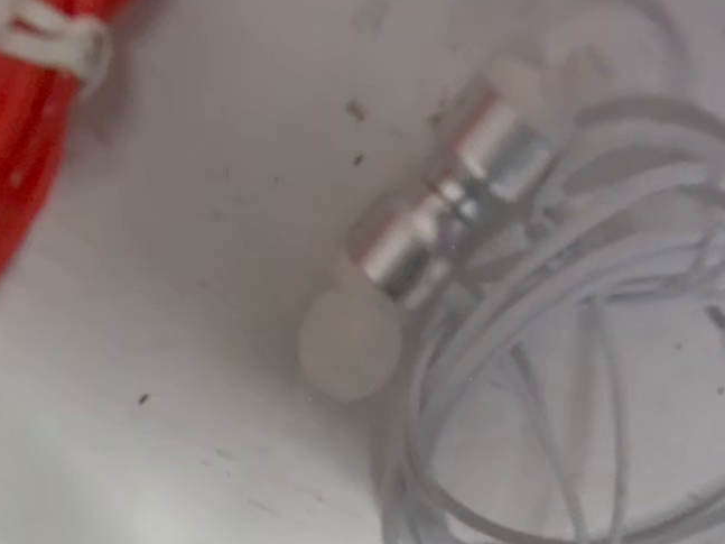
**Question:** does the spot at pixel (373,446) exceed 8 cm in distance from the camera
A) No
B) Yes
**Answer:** B

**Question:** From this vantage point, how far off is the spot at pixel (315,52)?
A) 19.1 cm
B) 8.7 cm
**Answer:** B

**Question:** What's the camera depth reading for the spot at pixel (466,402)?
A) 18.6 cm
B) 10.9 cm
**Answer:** B

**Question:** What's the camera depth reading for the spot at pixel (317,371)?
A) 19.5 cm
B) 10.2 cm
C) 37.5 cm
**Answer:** B

